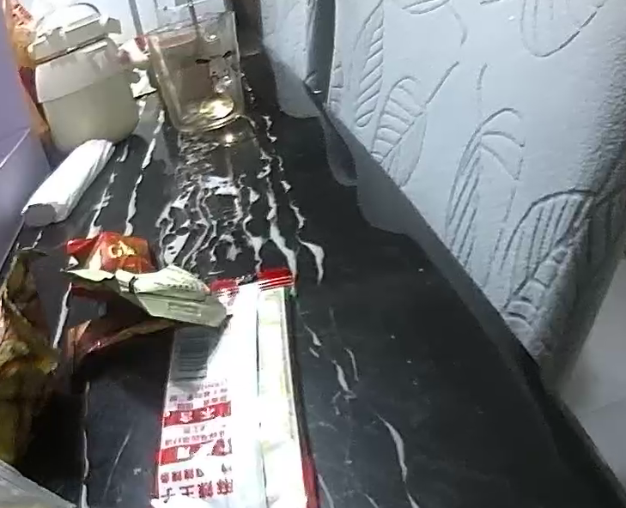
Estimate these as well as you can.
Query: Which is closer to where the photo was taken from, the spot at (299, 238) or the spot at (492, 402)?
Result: the spot at (492, 402)
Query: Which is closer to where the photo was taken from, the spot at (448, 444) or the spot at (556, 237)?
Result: the spot at (448, 444)
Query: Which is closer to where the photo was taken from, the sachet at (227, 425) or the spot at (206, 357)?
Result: the sachet at (227, 425)
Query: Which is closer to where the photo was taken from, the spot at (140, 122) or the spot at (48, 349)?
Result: the spot at (48, 349)
